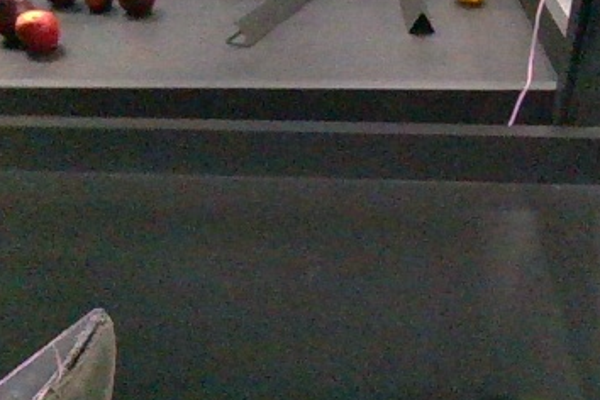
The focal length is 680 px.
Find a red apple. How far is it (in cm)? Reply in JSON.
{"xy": [36, 27], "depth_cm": 118.1}
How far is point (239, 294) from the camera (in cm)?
68.5
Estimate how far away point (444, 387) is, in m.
0.581
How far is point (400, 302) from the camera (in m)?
0.674
